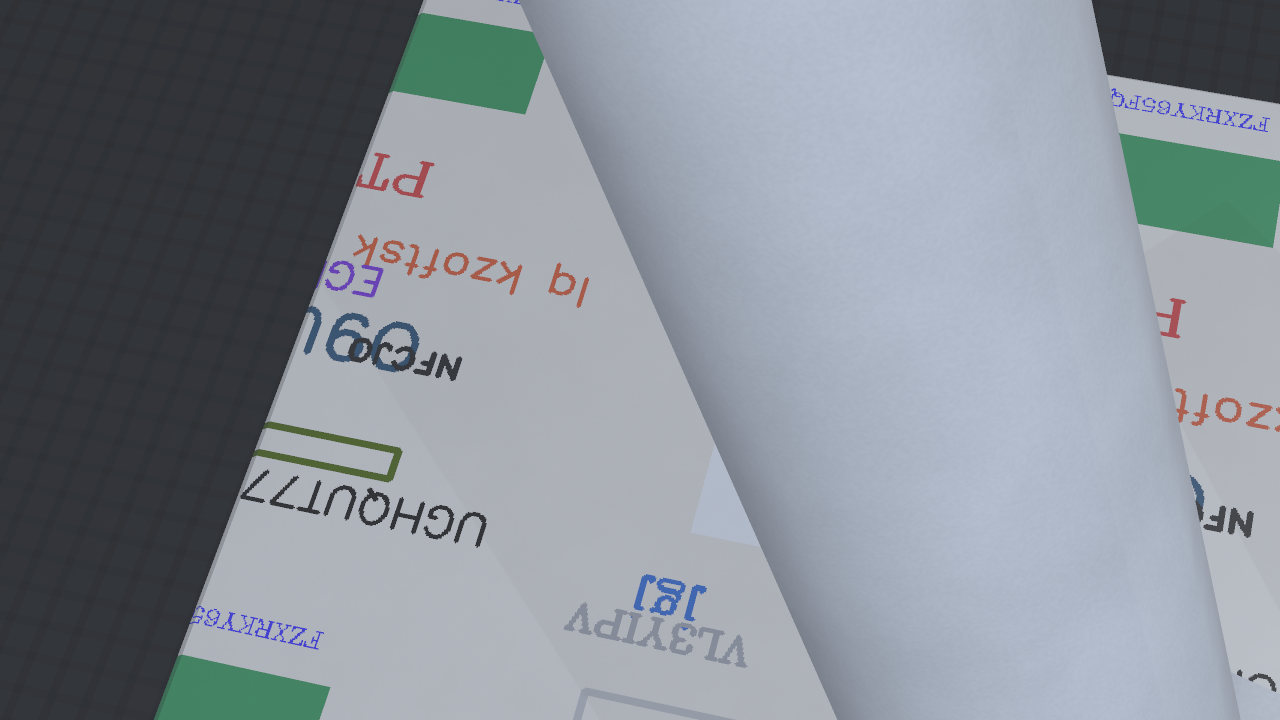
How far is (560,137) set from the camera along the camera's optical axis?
932 millimetres

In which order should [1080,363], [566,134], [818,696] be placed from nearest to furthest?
[1080,363]
[818,696]
[566,134]

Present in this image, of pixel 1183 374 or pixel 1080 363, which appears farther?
pixel 1183 374

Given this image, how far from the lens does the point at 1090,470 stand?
38.1 centimetres

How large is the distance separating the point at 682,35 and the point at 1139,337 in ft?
0.355

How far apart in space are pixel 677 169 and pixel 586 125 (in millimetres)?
16

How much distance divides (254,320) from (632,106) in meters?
1.614

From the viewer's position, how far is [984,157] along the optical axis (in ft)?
1.069

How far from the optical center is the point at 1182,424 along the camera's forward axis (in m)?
0.859

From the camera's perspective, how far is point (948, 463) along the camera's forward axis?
0.367 metres

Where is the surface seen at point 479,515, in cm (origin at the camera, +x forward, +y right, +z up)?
(85.3, -5.3, -5.1)

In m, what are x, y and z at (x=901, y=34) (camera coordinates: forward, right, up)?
(0.305, 0.031, 0.038)

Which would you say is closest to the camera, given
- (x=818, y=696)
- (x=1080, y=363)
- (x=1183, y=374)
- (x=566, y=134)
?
(x=1080, y=363)

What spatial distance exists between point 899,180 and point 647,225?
1.51 inches

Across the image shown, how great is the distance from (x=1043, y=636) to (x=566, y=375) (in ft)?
1.595

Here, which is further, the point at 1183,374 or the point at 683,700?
the point at 1183,374

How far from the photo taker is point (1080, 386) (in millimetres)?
367

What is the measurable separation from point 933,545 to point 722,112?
0.316 ft

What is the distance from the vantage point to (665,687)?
81.8 centimetres

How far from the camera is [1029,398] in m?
0.362

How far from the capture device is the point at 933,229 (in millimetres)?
329

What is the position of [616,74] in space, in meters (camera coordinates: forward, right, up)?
(0.313, -0.003, 0.035)
